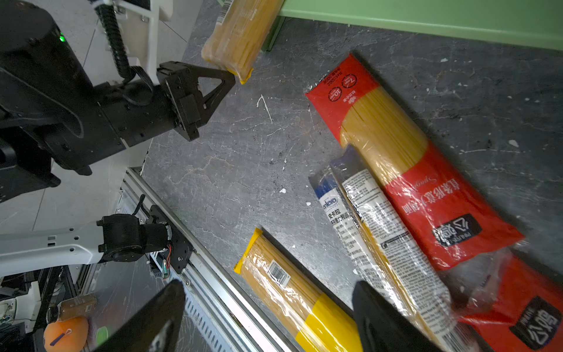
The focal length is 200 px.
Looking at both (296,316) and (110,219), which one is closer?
(296,316)

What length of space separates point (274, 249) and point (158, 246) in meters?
0.30

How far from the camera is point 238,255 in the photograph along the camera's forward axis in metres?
0.39

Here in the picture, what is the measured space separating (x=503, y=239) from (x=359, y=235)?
0.426 ft

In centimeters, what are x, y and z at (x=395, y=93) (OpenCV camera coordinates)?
(18.2, -11.1, 28.3)

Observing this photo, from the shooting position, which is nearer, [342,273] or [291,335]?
[342,273]

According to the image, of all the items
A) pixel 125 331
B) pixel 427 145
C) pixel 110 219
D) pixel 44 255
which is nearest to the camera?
pixel 125 331

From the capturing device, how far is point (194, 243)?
46.0cm

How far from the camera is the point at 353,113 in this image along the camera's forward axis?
0.28 meters

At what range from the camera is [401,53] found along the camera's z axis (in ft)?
0.94

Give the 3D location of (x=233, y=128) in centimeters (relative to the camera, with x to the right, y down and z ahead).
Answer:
(-8.0, -9.8, 44.1)

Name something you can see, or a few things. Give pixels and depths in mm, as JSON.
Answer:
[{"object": "red-ended bag", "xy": [396, 158], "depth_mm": 246}]

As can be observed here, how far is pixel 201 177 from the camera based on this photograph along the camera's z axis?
18.71 inches

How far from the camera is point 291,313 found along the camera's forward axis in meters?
0.29

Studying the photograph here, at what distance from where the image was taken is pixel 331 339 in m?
0.26

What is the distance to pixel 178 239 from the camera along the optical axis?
475 mm

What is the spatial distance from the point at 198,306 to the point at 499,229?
49.2 centimetres

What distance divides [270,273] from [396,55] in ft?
1.20
